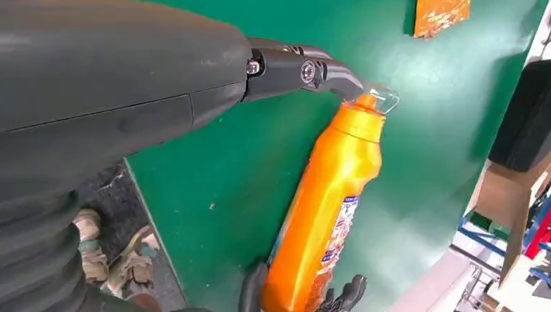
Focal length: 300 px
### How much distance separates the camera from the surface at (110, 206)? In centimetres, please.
About 100.2 centimetres.

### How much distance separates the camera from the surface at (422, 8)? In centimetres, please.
About 33.4 centimetres.

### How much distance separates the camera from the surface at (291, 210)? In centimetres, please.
About 33.9 centimetres.

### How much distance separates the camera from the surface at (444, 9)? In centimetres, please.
About 35.2 centimetres.

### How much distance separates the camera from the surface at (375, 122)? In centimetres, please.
About 29.8 centimetres.

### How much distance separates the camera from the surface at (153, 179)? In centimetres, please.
About 24.2 centimetres.

